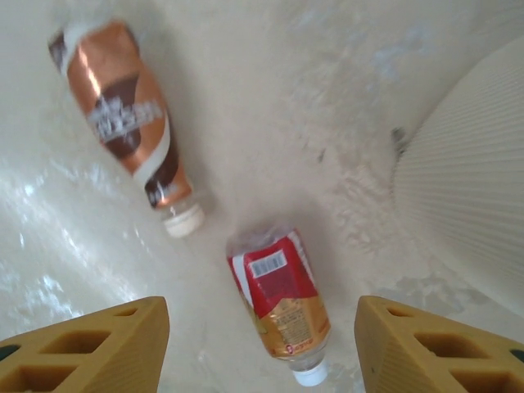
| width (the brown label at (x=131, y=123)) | 5.3 cm |
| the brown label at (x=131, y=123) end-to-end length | 12.5 cm |
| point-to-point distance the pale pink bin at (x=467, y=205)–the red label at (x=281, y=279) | 12.6 cm |
